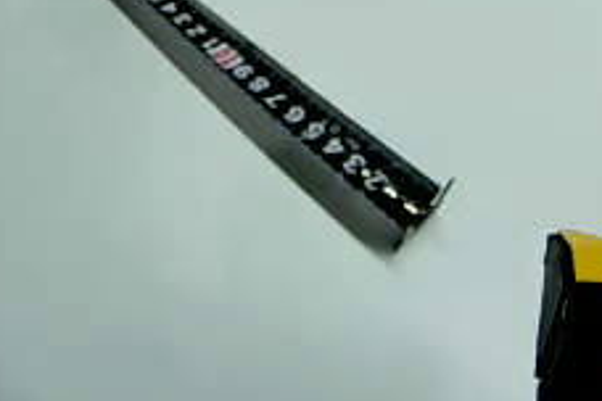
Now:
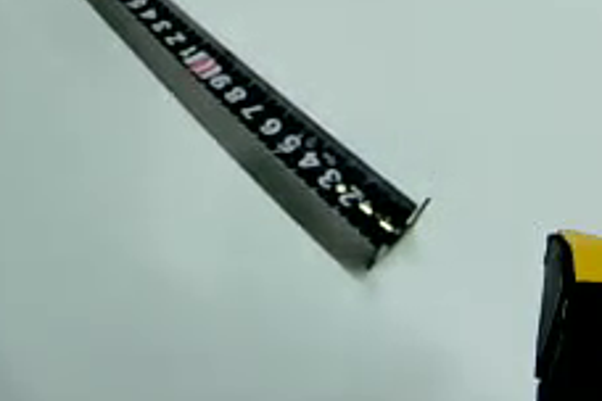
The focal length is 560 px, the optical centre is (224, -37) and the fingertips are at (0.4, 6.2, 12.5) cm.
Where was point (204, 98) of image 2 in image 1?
[228, 88]
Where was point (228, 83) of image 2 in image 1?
[251, 72]
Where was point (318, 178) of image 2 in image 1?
[343, 163]
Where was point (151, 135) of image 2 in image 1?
[164, 129]
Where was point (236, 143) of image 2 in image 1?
[260, 131]
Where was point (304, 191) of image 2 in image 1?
[330, 175]
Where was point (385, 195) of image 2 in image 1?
[409, 178]
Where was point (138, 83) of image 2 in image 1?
[156, 75]
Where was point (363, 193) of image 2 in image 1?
[387, 177]
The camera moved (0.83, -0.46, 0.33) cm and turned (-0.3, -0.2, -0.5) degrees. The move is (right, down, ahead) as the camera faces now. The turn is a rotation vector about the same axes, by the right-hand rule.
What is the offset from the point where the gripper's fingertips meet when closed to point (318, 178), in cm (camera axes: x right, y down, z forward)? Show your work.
In image 1: (343, 163)
Lens distortion: significant, but it mostly cancels in the depth
Corrected for the turn = (343, 163) rotated by (0.3, 0.2, 0.5) degrees = (343, 161)
Disparity in x = 343 − 318 = 25 px
Pixels from centre = 343 − 224 = 119 px
Depth = (focal length × move right − pixels from centre × move ahead) / disparity = (560 × 0.83 − 119 × 0.33) / 25 = (464.8 − 39.27) / 25 = 425.53 / 25 = 17.0 cm
Right of the camera ≈ 3.0 cm
Down from the camera ≈ 6.9 cm
Offset = (right, down, depth) − fingertips = (3.0, 6.9, 17.0) − (0.4, 6.2, 12.5) = (2.6, 0.7, 4.5) cm
Is that point where the fingertips would close? no
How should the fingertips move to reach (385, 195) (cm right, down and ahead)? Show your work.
In image 1: (409, 178)
Lens distortion: too large to triangulate
Depth by eye ≈ 16.8 cm
Right of the camera ≈ 5.3 cm
Down from the camera ≈ 7.6 cm
Offset = (right, down, depth) − fingertips = (5.3, 7.6, 16.8) − (0.4, 6.2, 12.5) = (4.9, 1.4, 4.3) cm
Is that point where the fingertips would close? no
